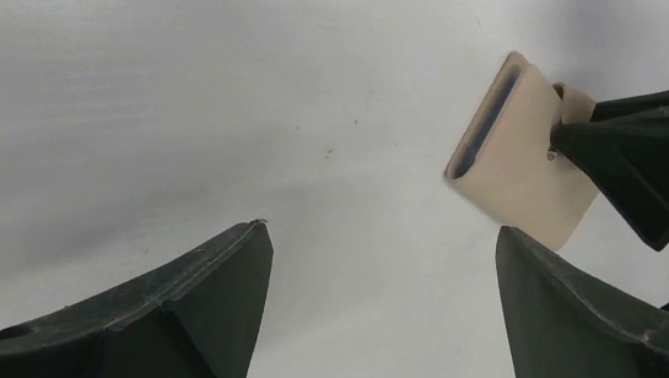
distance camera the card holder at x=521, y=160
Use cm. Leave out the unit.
28.2

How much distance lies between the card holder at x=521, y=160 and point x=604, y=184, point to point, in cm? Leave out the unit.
4.5

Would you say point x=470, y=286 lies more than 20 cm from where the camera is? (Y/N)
Y

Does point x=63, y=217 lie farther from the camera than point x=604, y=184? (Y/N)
N

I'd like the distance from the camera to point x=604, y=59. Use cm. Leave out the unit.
31.4

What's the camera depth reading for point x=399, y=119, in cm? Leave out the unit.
24.0

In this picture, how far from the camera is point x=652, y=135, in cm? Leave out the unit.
22.9

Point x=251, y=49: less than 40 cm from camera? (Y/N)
Y

